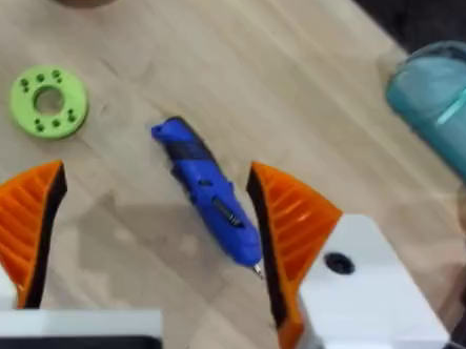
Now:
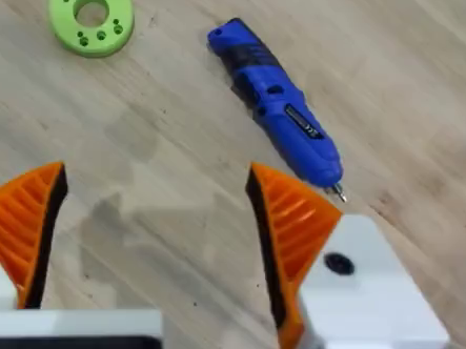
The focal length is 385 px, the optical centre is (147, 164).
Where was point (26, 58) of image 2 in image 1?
out of view
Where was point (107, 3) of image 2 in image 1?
[63, 95]
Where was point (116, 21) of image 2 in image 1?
[70, 111]
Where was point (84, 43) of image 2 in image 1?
[41, 129]
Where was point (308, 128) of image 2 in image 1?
[232, 218]
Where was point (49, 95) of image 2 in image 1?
[8, 172]
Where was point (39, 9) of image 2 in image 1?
[3, 94]
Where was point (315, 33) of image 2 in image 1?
[248, 126]
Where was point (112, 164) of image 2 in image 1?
[60, 237]
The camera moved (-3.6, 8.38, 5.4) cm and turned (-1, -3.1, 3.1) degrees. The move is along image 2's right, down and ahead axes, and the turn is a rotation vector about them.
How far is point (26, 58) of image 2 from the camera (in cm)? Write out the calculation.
Same point in image 1: out of view, so can't triangulate
Depth ≈ 41.6 cm
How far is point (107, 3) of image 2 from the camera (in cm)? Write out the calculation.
Same point in image 1: (63, 95)
Lens distortion: small
Corrected for the turn = (63, 95) rotated by (1, 3.1, -3.1) degrees = (81, 93)
Parallax in y = 93 - 3 = 90 px
Pixels from centre = 93 - 164 = -71 px
Depth = (focal length * move down - pixels from centre * move ahead) / parallax = (385 * 8.38 - (-71) * 5.4) / 90 = (3226.3 - (-383.4)) / 90 = 3609.7 / 90 = 40.1 cm
